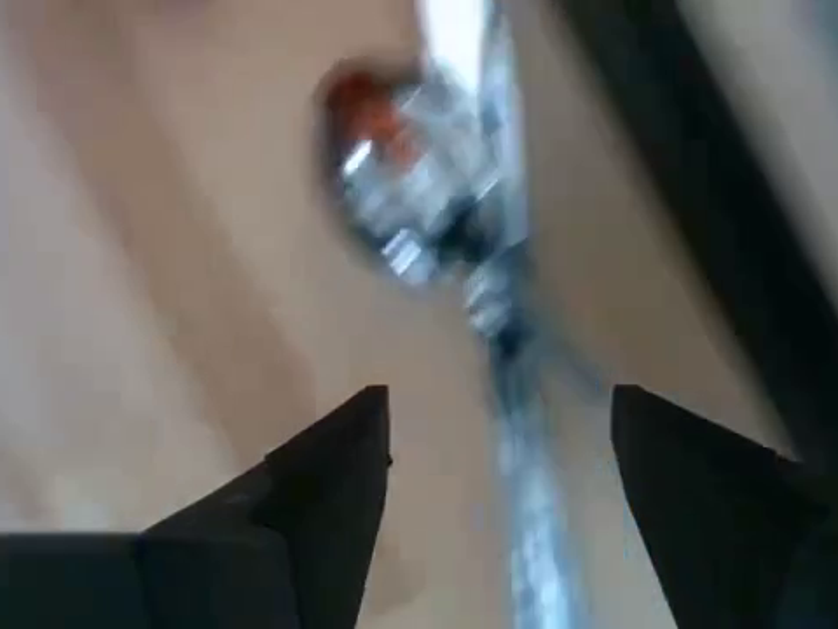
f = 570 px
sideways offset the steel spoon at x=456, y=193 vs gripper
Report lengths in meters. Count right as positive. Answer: -0.009
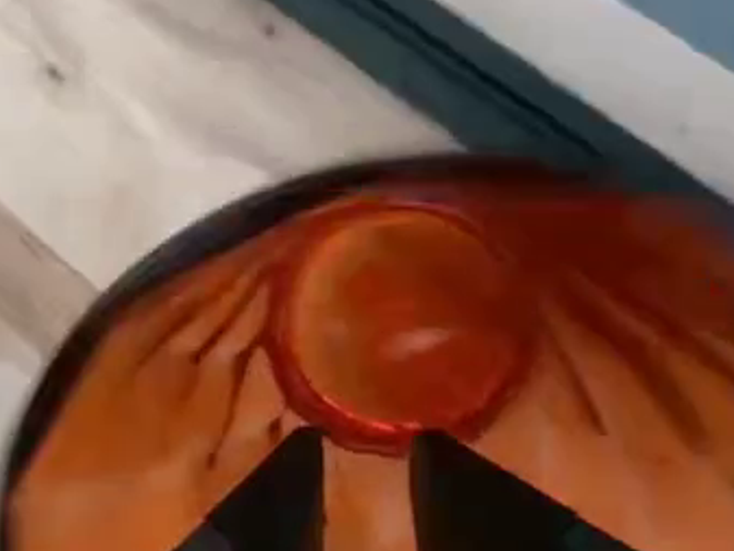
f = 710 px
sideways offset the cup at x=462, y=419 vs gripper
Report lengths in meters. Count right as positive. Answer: +0.029
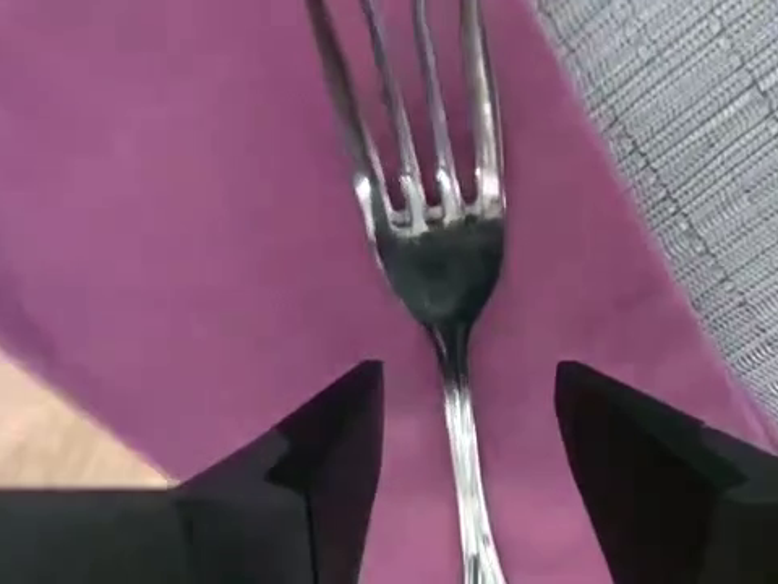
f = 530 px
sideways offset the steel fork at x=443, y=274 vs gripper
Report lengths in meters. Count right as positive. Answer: -0.007
